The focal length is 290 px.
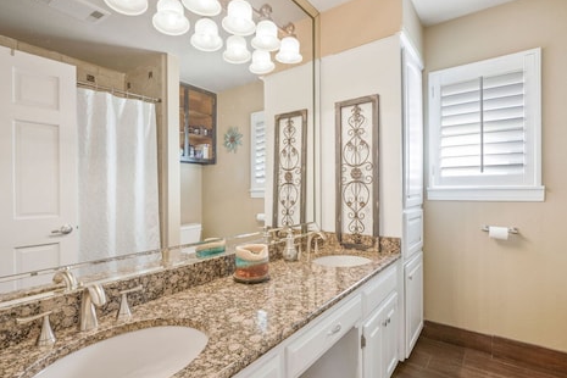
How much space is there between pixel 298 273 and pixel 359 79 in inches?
53.4

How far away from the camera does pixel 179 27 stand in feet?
4.08

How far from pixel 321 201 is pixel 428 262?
40.3 inches

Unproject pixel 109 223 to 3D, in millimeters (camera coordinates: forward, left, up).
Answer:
(1026, 616, -123)

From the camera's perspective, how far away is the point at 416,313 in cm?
211

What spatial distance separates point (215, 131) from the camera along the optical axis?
55.4 inches

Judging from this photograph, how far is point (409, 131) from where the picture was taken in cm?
193

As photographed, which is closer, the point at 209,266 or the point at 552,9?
the point at 209,266

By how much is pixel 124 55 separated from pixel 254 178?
2.79 feet

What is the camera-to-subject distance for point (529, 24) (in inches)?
77.2

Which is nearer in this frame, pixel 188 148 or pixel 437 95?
pixel 188 148

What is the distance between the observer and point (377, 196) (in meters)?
1.92

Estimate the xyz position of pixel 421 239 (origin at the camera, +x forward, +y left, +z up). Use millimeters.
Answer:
(2222, -1052, -386)

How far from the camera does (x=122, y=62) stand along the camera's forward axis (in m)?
1.05

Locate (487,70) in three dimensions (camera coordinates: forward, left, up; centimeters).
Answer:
(207, -145, 85)

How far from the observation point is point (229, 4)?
149cm

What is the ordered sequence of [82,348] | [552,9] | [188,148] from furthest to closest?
[552,9]
[188,148]
[82,348]

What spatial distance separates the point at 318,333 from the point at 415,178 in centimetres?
143

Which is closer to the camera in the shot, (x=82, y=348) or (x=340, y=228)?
(x=82, y=348)

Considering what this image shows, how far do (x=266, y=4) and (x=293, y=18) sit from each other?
28 centimetres

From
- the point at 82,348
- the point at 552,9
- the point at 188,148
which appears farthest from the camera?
the point at 552,9

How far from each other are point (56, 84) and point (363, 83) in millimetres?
1684

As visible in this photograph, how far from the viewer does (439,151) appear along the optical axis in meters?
2.26
